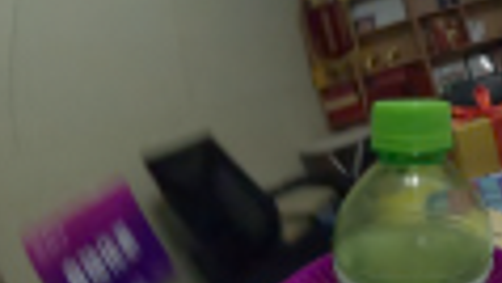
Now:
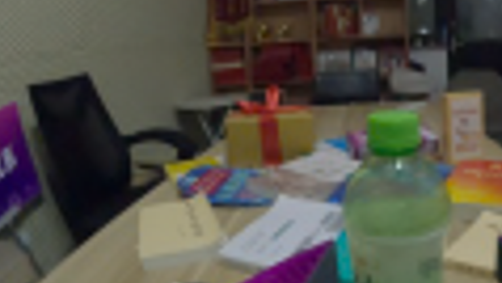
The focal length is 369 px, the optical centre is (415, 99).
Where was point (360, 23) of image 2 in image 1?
[467, 30]
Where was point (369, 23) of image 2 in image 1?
[475, 28]
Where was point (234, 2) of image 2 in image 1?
[334, 38]
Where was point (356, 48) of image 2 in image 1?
[469, 56]
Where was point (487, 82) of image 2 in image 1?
out of view
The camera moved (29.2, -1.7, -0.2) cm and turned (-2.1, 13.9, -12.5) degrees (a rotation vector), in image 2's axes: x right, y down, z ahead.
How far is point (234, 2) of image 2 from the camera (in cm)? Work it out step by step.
Same point in image 1: (334, 38)
Lens distortion: too large to triangulate
Estimated depth ≈ 287.1 cm
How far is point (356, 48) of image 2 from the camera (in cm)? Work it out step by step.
Same point in image 1: (469, 56)
Lens distortion: small
Without the rotation = (469, 56) rotated by (2.1, -13.9, 12.5) degrees = (389, 46)
Shift in x = 389 − 356 = 33 px
Pixels from centre = 389 − 415 = -26 px
Depth = (focal length × move right − pixels from centre × move ahead) / shift = (369 × 29.2 − (-26) × (-0.2)) / 33 = (10774.8 − 5.2) / 33 = 10769.6 / 33 = 326.4 cm
